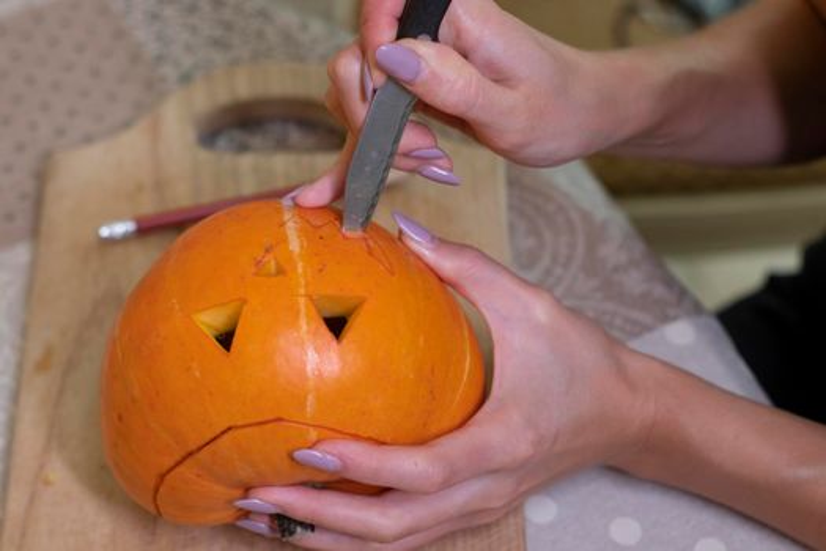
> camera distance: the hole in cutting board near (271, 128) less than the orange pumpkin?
no
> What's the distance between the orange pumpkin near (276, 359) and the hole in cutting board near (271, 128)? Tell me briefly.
~318 millimeters
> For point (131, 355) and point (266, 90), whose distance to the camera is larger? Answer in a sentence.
Point (266, 90), it's more distant.
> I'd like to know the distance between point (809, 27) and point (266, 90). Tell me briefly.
Around 308 millimeters.
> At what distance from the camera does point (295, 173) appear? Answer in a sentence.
Its depth is about 802 millimeters.
